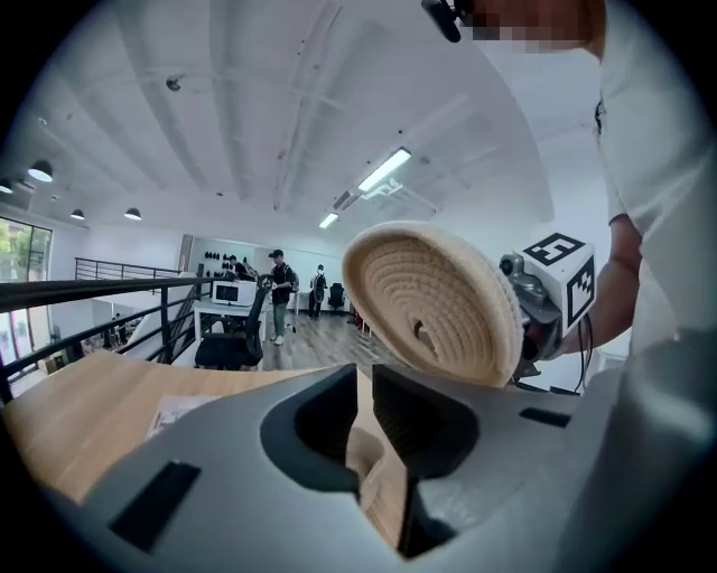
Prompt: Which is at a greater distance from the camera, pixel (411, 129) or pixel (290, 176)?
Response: pixel (290, 176)

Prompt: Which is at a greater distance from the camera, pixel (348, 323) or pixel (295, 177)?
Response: pixel (348, 323)

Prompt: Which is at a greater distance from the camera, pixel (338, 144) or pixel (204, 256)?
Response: pixel (204, 256)

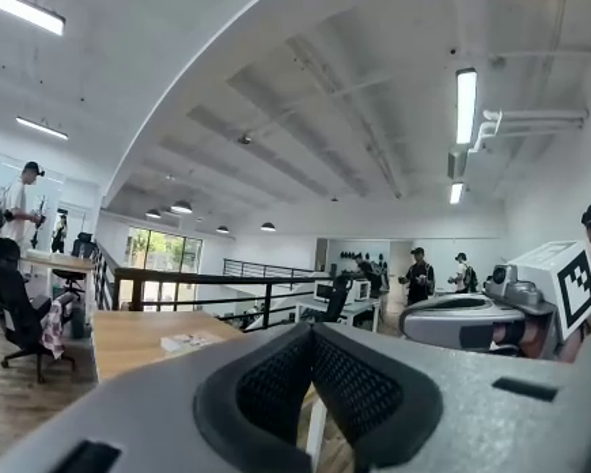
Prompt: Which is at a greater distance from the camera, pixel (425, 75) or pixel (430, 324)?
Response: pixel (425, 75)

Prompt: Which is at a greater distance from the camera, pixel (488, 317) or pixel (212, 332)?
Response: pixel (212, 332)

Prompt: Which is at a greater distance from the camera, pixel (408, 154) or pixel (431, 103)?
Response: pixel (408, 154)

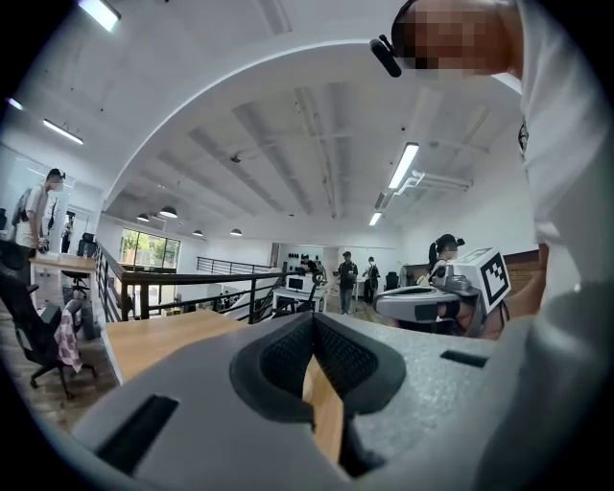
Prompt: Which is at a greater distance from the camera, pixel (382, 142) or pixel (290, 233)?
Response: pixel (290, 233)

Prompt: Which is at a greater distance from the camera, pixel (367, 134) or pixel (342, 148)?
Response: pixel (342, 148)

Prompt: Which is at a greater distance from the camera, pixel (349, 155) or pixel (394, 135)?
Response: pixel (349, 155)

